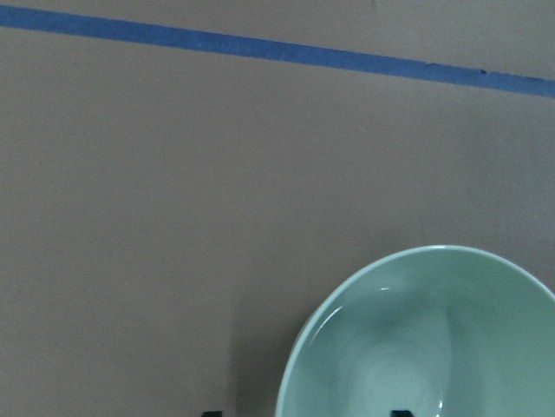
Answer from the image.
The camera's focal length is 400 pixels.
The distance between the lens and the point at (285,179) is 0.179 m.
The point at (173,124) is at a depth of 0.174 m.
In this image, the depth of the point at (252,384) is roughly 0.164 m.
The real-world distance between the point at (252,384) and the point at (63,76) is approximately 0.150 m.
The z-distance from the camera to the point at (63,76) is 0.169 m.
